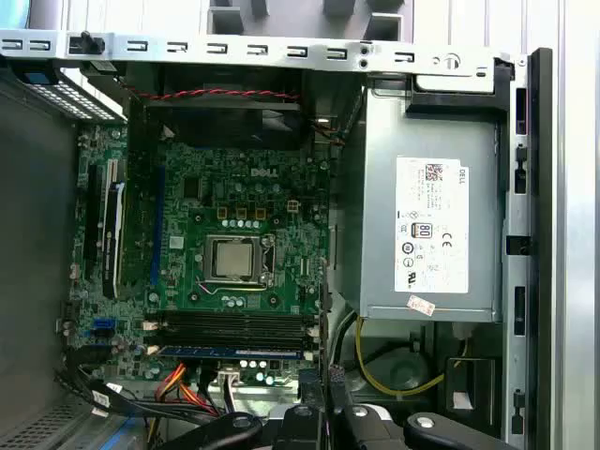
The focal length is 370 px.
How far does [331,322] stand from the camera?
35.6 centimetres

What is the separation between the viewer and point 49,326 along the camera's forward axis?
326 mm

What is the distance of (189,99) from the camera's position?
214 millimetres

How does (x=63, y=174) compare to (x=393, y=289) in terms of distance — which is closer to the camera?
(x=393, y=289)

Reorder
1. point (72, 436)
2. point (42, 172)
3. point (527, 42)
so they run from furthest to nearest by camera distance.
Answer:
point (527, 42) > point (42, 172) > point (72, 436)

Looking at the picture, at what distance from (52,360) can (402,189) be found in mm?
334

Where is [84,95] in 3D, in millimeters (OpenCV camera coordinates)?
(-169, -106, 293)

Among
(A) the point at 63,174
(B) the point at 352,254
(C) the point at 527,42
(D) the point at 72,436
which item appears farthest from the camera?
(C) the point at 527,42

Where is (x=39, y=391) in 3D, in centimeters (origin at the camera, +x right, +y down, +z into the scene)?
(-22.2, 14.0, 31.6)

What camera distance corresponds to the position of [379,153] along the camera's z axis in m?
0.22

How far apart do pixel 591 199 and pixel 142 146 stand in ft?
1.41

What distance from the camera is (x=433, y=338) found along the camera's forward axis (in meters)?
0.36

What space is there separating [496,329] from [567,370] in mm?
223

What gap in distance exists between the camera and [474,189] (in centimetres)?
21.4

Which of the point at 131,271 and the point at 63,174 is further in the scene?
the point at 63,174

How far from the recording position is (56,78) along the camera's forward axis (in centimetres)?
23.3

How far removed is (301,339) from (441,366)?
0.13m

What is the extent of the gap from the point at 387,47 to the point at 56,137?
0.30 m

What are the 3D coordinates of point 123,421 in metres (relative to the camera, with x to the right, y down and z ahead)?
(-0.145, 0.159, 0.305)

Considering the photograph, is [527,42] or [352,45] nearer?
[352,45]

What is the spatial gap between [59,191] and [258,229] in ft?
0.60

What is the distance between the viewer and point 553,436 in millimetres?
194

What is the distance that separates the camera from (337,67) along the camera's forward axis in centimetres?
20.4
